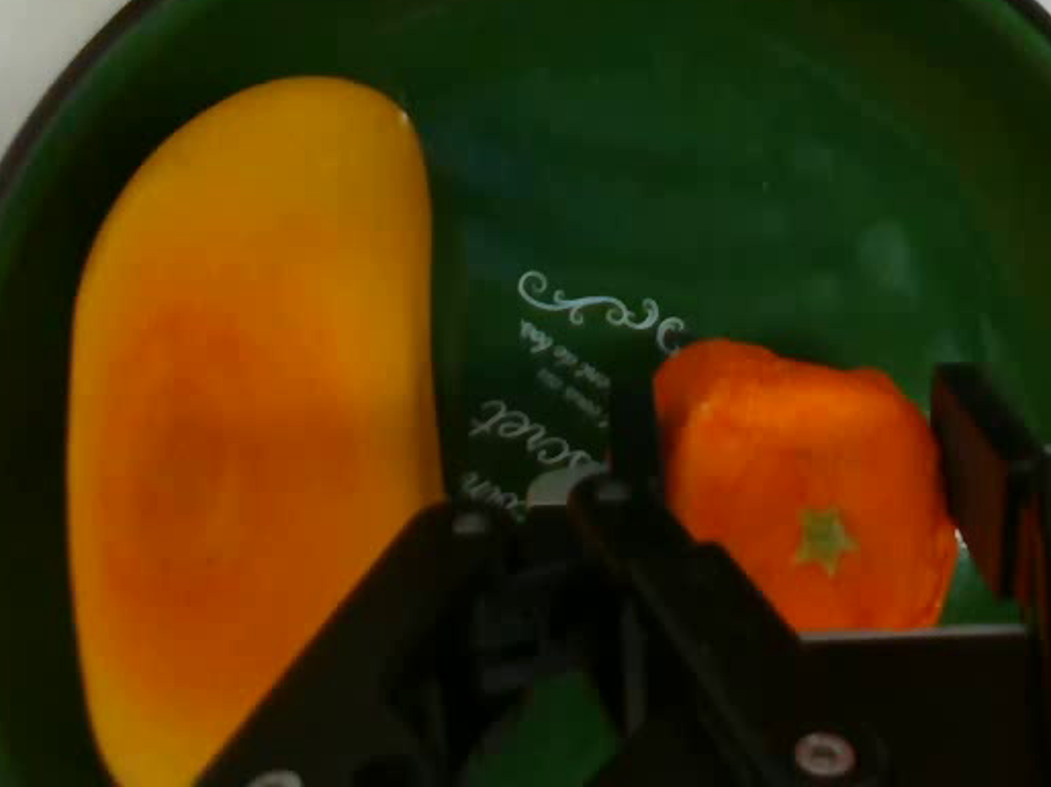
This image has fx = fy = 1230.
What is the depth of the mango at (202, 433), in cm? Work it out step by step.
Real span ≈ 5.6 cm
Endpoints: (67, 440), (435, 423)
Span in the image = √((435 - 67)² + (440 - 423)²) = 368 px
Distance from the camera = focal length × real span / span in the image = 1230 × 5.6 / 368 = 18.7 cm
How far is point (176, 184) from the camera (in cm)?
19.6
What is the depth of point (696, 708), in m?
0.104
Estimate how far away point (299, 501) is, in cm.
18.9
